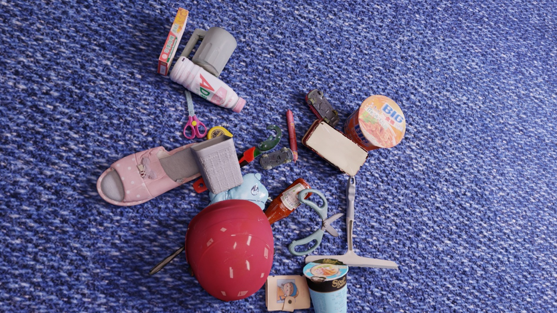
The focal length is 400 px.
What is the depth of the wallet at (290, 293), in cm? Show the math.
Opposite edges: (265, 293), (309, 293)
True span across the view ≈ 11.0 cm
Apparent span = 309 - 265 = 44 px
Distance = focal length * true span / apparent span = 400 * 11.0 / 44 = 100.0 cm
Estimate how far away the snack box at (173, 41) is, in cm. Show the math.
Opposite edges: (185, 9), (160, 73)
True span across the view ≈ 17.4 cm
Apparent span = sqrt((185 - 160)^2 + (73 - 9)^2) = 69 px
Distance = focal length * true span / apparent span = 400 * 17.4 / 69 = 100.9 cm
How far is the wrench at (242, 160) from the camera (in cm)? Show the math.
Opposite edges: (192, 185), (281, 130)
True span across the view ≈ 26.6 cm
Apparent span = sqrt((281 - 192)^2 + (185 - 130)^2) = 105 px
Distance = focal length * true span / apparent span = 400 * 26.6 / 105 = 101.3 cm
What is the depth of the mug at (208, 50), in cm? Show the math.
Opposite edges: (222, 28), (199, 66)
True span across the view ≈ 11.5 cm
Apparent span = sqrt((222 - 199)^2 + (66 - 28)^2) = 44 px
Distance = focal length * true span / apparent span = 400 * 11.5 / 44 = 104.5 cm
